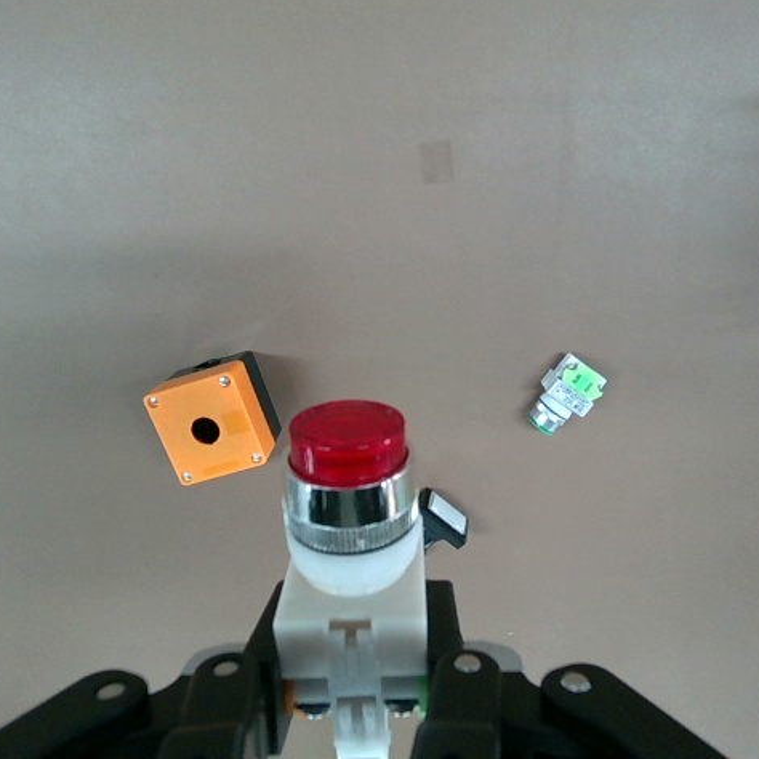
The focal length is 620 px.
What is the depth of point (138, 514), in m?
0.559
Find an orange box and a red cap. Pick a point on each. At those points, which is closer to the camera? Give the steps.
Orange box: at (212, 410), depth: about 46.1 cm
Red cap: at (346, 442), depth: about 11.7 cm
Depths: 11.7 < 46.1
Answer: red cap
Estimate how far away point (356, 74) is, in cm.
44.6
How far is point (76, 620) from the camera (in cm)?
59.6
